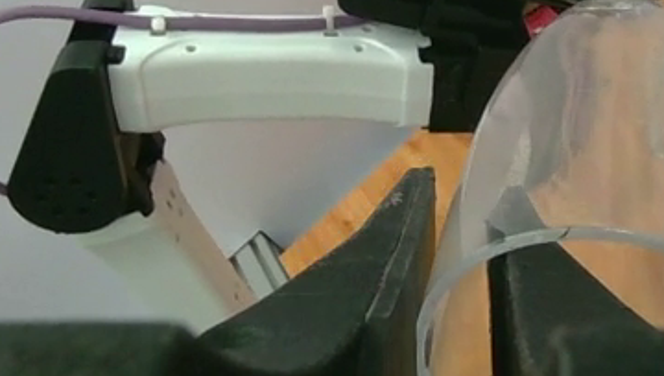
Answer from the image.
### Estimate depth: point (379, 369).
~3.1 inches

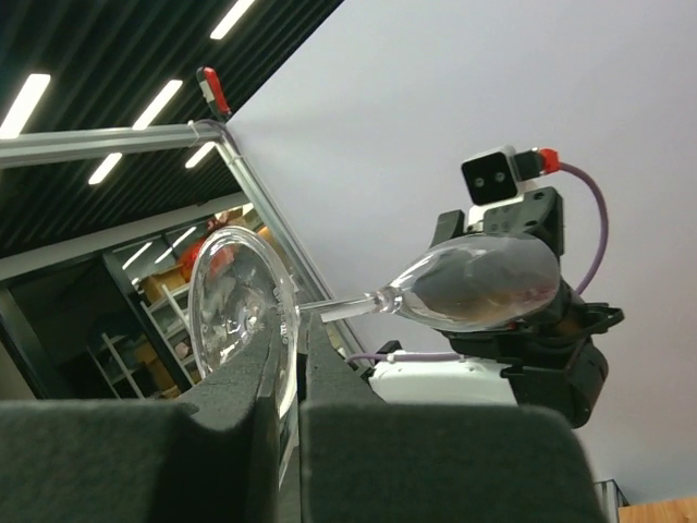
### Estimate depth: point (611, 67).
~25.8 inches

